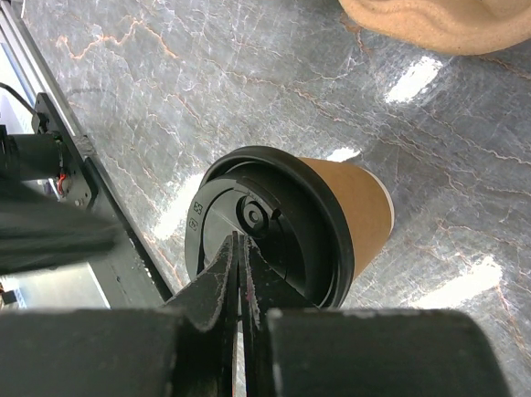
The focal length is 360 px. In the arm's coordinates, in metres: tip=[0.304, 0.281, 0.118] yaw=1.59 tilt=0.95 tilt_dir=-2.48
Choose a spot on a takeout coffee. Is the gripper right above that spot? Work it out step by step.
Takeout coffee: pixel (320, 208)
Where the gripper would land: (349, 207)
Gap right in the picture ~ 0.031 m, ignoring height (the point only appears left of the landing spot because of the viewpoint)
Gap up in the picture ~ 0.018 m
Picture right, in the arm's axes = (cos(yaw), sin(yaw)) = (cos(1.59), sin(1.59)) = (-0.019, 1.000)
Picture up, in the arm's axes = (-sin(yaw), cos(yaw)) = (-1.000, -0.019)
Move = gap right * picture right + gap up * picture up = 0.031 * (-0.019, 1.000) + 0.018 * (-1.000, -0.019) = (-0.019, 0.031) m
Goal = tip + move = (0.304, 0.281) + (-0.019, 0.031) = (0.285, 0.312) m
Length of the move = sqrt((-0.019)**2 + 0.031**2) = 0.036 m
Lined up (within 0.02 m)? 0.036 >= 0.02, so no
